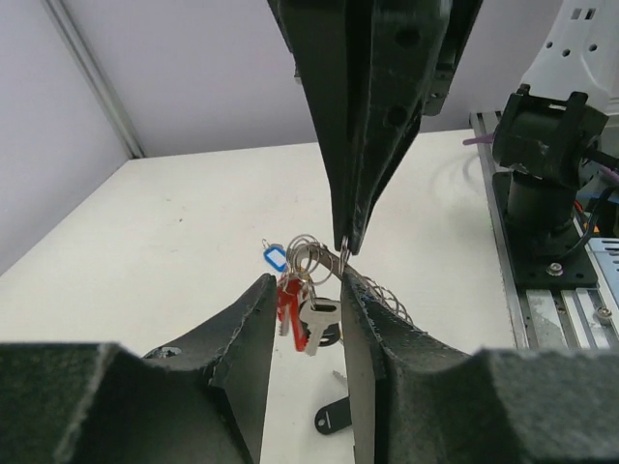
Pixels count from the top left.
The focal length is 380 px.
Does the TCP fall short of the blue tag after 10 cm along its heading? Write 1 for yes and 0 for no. 1
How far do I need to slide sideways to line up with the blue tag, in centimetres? 4.8 to the left
